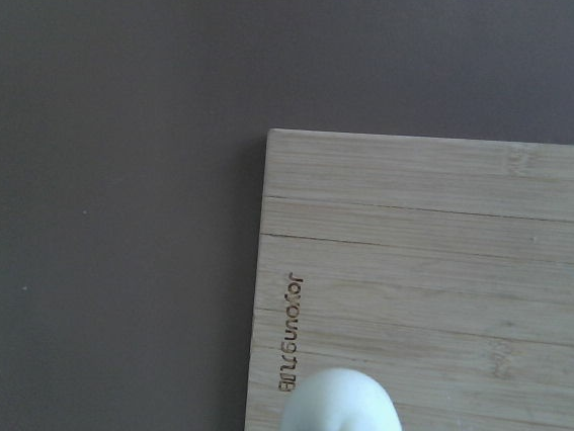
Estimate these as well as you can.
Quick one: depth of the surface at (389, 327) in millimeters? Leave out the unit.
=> 277
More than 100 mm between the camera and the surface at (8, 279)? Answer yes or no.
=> Yes
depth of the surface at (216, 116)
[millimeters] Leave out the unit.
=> 307
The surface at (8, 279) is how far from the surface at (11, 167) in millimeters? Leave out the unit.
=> 78
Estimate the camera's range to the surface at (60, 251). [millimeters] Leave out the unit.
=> 323
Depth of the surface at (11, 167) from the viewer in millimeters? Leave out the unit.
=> 328
